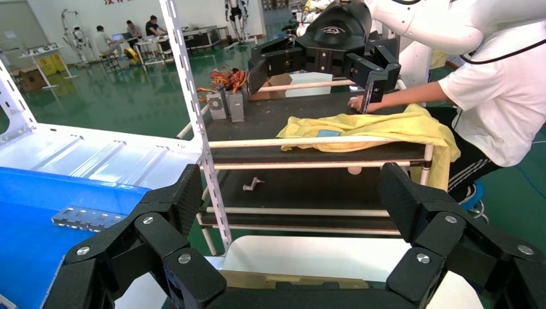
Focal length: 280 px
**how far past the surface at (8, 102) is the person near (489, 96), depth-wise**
Approximately 297 mm

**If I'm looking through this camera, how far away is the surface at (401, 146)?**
Approximately 1082 mm

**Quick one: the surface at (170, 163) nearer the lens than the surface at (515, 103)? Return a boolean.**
True

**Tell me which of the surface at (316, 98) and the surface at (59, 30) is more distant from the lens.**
The surface at (59, 30)

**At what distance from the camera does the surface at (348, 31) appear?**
Approximately 307 mm

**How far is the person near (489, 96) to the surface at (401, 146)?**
Approximately 330 mm

